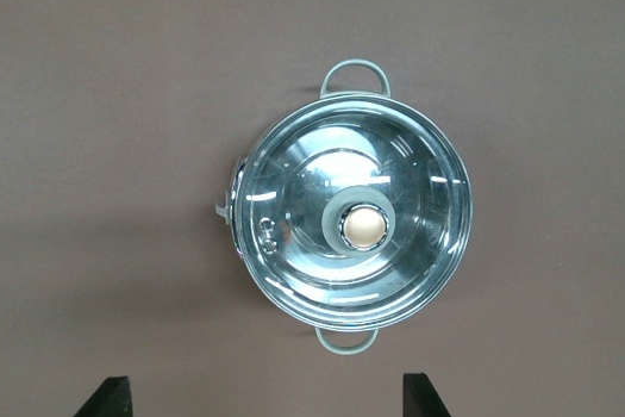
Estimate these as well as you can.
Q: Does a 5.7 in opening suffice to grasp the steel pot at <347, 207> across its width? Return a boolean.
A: False
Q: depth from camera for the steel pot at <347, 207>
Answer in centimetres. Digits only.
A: 42.4
